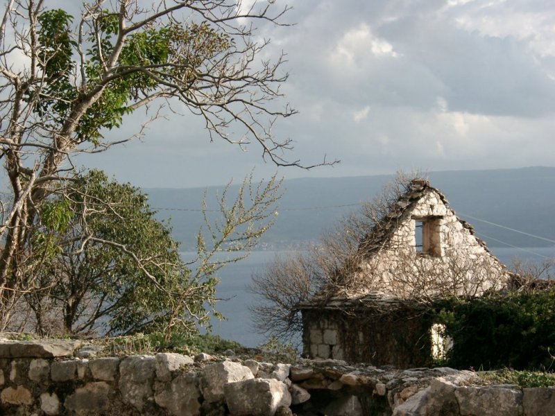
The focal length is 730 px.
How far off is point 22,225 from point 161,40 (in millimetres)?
5589

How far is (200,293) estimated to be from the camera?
15.0m

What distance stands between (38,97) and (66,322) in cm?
1021

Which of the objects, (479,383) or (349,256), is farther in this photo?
(349,256)

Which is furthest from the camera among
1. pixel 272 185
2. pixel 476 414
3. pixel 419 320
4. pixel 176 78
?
pixel 419 320

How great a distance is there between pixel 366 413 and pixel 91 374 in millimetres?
2566

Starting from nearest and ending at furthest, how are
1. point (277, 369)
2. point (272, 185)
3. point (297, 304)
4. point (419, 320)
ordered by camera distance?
point (277, 369)
point (272, 185)
point (419, 320)
point (297, 304)

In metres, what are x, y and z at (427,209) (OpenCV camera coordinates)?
(4.03, 0.03, 19.66)

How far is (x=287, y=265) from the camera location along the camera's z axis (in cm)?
2556

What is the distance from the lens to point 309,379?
20.5 feet

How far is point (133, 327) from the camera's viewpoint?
1950 centimetres

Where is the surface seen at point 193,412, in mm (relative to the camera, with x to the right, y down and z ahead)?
(-695, 1683, 6039)

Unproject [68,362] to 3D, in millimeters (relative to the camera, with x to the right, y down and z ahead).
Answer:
(-1972, 1462, 6910)

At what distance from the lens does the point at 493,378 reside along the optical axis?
5297 millimetres

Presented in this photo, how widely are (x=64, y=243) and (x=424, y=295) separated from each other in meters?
6.68

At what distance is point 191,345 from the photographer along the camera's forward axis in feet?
23.9

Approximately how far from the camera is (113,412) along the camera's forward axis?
6531mm

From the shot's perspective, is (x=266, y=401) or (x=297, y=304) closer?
(x=266, y=401)

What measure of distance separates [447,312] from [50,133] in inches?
286

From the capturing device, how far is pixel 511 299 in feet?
38.3

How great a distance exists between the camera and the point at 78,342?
7.51m

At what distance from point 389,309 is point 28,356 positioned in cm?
866

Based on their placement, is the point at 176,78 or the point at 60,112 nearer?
the point at 176,78
